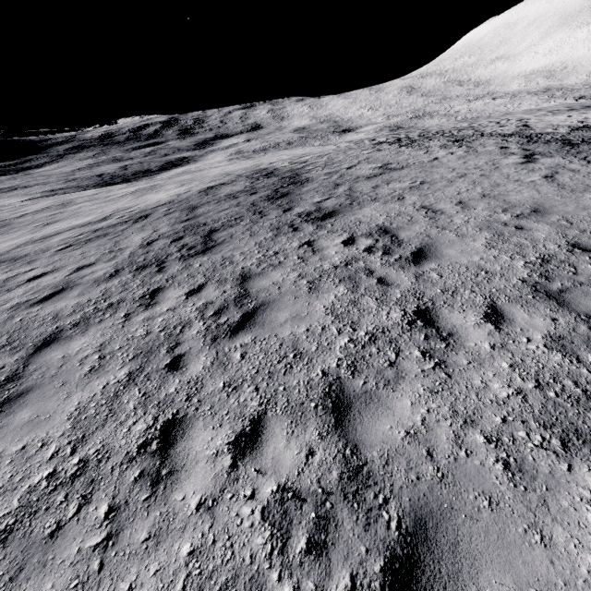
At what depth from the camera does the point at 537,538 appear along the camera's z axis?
7.80 ft

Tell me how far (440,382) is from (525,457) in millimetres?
1069

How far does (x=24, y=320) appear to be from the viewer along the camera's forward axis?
6.67 metres

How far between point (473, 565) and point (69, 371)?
5.86 meters

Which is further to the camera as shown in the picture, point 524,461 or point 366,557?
point 524,461

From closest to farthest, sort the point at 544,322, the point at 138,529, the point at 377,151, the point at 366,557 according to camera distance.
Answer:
the point at 366,557
the point at 138,529
the point at 544,322
the point at 377,151

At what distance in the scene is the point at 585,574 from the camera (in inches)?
85.7

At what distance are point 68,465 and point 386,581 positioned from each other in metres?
3.59

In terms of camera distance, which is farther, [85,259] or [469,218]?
[85,259]

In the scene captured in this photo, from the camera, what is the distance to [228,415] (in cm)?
377

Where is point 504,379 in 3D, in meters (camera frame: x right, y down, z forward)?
(2.59, 1.04, 3.65)

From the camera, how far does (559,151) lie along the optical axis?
44.2 feet

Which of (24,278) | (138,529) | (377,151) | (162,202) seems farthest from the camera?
(377,151)

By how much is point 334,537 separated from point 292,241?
6952mm

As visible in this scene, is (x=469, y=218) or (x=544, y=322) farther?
(x=469, y=218)

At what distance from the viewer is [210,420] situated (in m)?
3.74

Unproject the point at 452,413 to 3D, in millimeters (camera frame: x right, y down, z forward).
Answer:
(1799, 1346, 3377)

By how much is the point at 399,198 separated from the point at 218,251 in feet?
21.9

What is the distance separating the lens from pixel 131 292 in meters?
7.14

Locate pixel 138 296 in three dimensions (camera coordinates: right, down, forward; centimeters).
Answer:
(-368, 3, 690)

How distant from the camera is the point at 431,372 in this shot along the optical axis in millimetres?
3900

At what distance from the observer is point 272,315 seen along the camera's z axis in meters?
5.50

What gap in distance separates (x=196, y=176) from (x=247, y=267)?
20.3 meters
